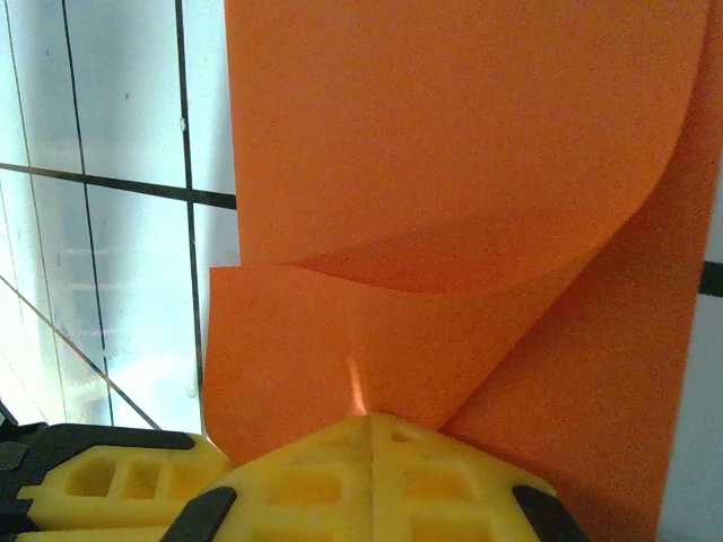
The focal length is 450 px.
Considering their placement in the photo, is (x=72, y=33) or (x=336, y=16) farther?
(x=72, y=33)

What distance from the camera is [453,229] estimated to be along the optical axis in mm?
75

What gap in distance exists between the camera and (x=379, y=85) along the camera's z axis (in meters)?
0.08

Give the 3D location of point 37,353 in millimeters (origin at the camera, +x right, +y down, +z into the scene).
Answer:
(-249, 60, 341)

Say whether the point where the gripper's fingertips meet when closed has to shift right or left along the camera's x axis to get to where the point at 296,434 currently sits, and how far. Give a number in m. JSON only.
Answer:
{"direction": "left", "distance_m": 0.019}

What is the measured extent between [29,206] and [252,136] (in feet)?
0.83

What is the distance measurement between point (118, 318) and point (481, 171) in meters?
0.19

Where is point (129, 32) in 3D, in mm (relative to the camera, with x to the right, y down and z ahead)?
(-77, -81, 146)

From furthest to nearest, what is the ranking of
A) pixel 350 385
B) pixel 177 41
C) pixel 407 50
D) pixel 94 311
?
1. pixel 94 311
2. pixel 177 41
3. pixel 350 385
4. pixel 407 50

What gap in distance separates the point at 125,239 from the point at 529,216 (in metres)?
0.16

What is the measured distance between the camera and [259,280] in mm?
115

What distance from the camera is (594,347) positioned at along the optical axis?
0.06 m

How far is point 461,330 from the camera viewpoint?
75 millimetres

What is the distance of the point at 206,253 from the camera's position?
0.14 meters

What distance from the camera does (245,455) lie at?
0.13 m

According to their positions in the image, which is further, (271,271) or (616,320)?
(271,271)

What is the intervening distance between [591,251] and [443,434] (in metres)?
0.04

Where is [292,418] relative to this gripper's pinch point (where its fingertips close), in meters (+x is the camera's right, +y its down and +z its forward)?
(-0.020, 0.002, 0.022)

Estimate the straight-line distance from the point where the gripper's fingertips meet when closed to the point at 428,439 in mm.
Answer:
19

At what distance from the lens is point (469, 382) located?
76 mm

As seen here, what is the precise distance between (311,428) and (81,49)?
0.580ft

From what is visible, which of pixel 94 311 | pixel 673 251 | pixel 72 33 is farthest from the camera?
pixel 94 311

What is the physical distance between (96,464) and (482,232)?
0.11 m

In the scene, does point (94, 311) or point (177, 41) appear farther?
point (94, 311)

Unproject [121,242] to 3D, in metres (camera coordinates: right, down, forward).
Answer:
(-0.098, -0.014, 0.181)

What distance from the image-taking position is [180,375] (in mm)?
162

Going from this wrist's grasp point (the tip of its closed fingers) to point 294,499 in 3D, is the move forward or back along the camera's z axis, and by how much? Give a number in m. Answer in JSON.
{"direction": "back", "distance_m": 0.021}
